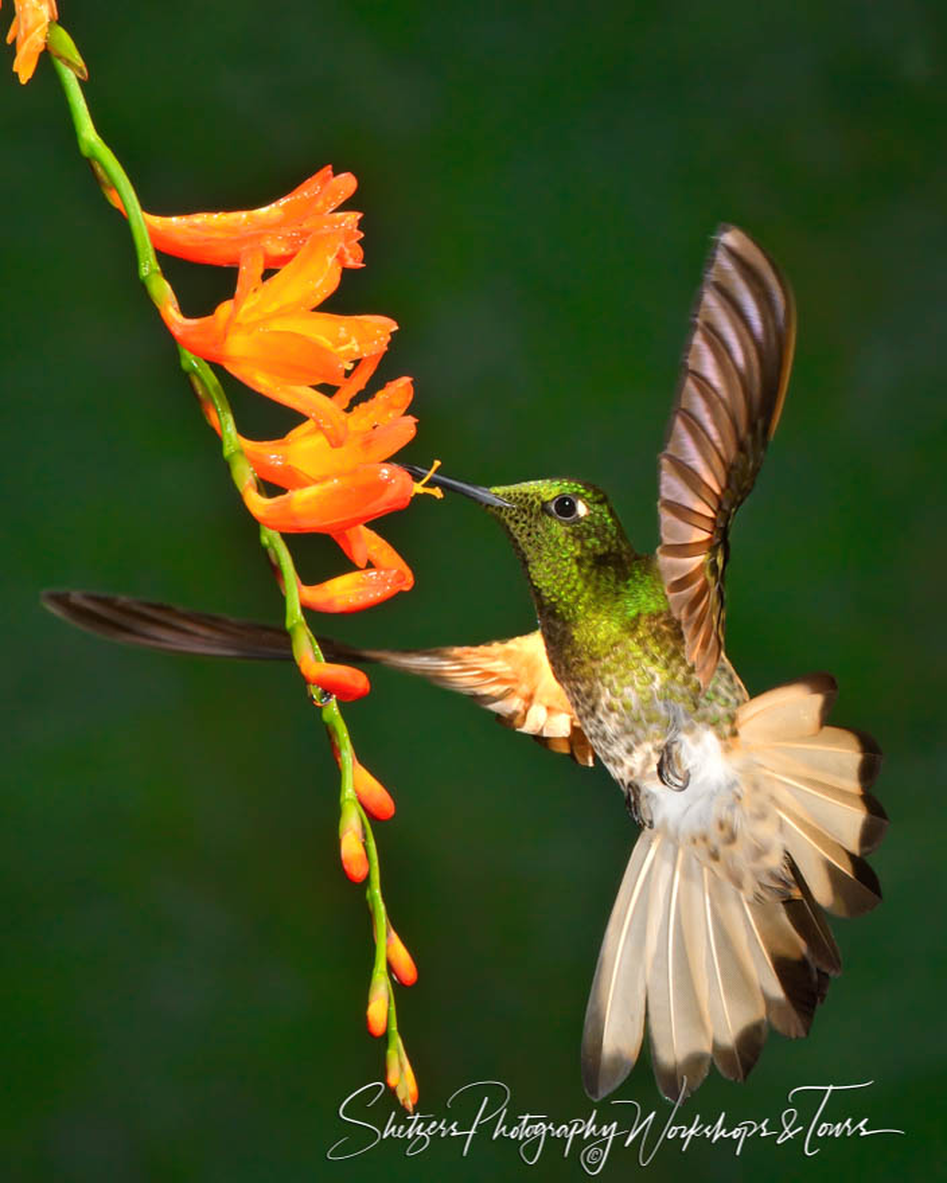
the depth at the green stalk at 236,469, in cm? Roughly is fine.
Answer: About 30 cm from the camera.
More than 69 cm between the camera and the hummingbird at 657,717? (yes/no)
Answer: No
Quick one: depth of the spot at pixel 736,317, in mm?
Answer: The depth is 313 mm.
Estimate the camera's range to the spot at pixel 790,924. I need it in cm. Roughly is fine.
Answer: 38 cm.
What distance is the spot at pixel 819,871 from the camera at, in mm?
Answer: Maybe 376 mm.
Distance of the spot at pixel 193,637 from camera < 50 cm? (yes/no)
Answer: Yes
